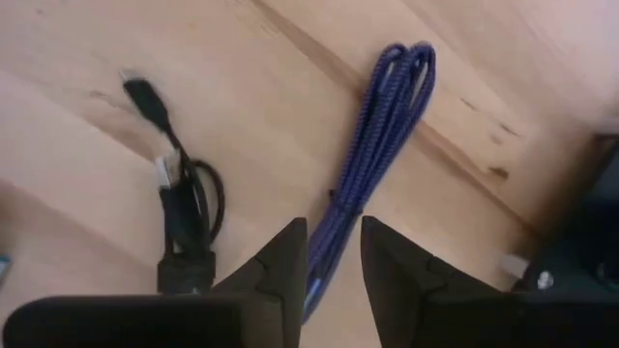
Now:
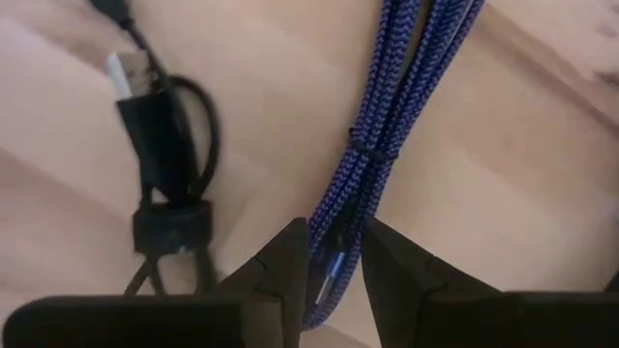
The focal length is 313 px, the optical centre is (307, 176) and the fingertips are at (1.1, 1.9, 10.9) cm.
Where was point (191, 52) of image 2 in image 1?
[206, 141]
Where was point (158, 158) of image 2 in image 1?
[180, 220]
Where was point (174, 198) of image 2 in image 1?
[188, 250]
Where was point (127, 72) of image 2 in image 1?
[166, 167]
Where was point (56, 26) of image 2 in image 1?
[103, 117]
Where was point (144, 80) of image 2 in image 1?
[178, 171]
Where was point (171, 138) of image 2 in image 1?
[191, 206]
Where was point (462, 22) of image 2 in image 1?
[408, 126]
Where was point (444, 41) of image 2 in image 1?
[398, 136]
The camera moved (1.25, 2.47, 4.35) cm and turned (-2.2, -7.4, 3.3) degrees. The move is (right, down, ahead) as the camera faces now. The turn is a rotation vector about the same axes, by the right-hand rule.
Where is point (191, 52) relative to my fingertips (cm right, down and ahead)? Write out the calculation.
In image 1: (206, 141)
Lens distortion: small
With the camera's turn undone = (206, 141) rotated by (2.2, 7.4, -3.3) degrees = (247, 135)
Parallax in y = 135 - 52 = 83 px
Pixels from centre = 135 - 176 = -41 px
Depth = (focal length · move down - pixels from centre · move ahead) / parallax = (313 · 2.47 - (-41) · 4.35) / 83 = (773.11 - (-178.35)) / 83 = 951.46 / 83 = 11.5 cm
Right of the camera = (x - centre x) · depth / focal length = (191 - 307) · 11.5 / 313 = -4.3 cm
Down from the camera = (y - centre y) · depth / focal length = (52 - 176) · 11.5 / 313 = -4.6 cm
From the fingertips = (right, down, depth) - fingertips = (-4.3, -4.6, 11.5) - (1.1, 1.9, 10.9) = (-5.4, -6.5, 0.6) cm
Is that point where the fingertips would close? no
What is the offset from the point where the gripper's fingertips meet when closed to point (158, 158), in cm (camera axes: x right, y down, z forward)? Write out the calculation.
In image 1: (180, 220)
Lens distortion: small
With the camera's turn undone = (180, 220) rotated by (2.2, 7.4, -3.3) degrees = (228, 212)
Parallax in x = 228 - 158 = 70 px
Pixels from centre = 228 - 307 = -79 px
Depth = (focal length · move right - pixels from centre · move ahead) / parallax = (313 · 1.25 - (-79) · 4.35) / 70 = (391.25 - (-343.65)) / 70 = 734.9 / 70 = 10.5 cm
Right of the camera = (x - centre x) · depth / focal length = (158 - 307) · 10.5 / 313 = -5.0 cm
Down from the camera = (y - centre y) · depth / focal length = (158 - 176) · 10.5 / 313 = -0.6 cm
From the fingertips = (right, down, depth) - fingertips = (-5.0, -0.6, 10.5) - (1.1, 1.9, 10.9) = (-6.1, -2.5, -0.4) cm
Is that point where the fingertips would close? no
